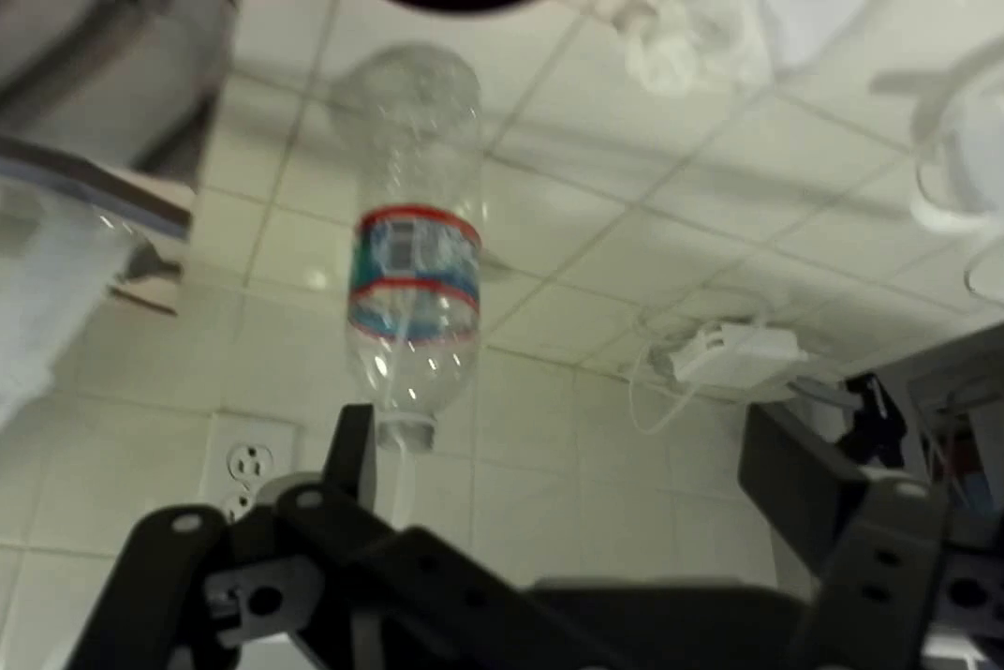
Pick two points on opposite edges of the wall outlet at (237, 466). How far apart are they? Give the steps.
Physical span ≈ 6.2 cm
Edges: (205, 461), (285, 474)
Span in the image = sqrt((285 - 205)^2 + (474 - 461)^2) = 81 px
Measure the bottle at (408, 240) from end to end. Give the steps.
Physical span ≈ 20.8 cm
Edges: (403, 46), (415, 451)
Span in the image = sqrt((415 - 403)^2 + (451 - 46)^2) = 405 px
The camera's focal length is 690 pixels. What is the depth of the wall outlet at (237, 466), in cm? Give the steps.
Distance = focal length * physical span / span in the image = 690 * 6.2 / 81 = 52.8 cm
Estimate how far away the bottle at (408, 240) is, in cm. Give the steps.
Distance = focal length * physical span / span in the image = 690 * 20.8 / 405 = 35.4 cm
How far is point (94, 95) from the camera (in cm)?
24.6
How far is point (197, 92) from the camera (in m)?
0.266
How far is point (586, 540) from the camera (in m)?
0.635
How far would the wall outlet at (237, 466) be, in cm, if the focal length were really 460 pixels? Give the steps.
Distance = focal length * physical span / span in the image = 460 * 6.2 / 81 = 35.2 cm
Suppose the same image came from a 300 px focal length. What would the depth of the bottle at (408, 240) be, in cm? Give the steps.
Distance = focal length * physical span / span in the image = 300 * 20.8 / 405 = 15.4 cm
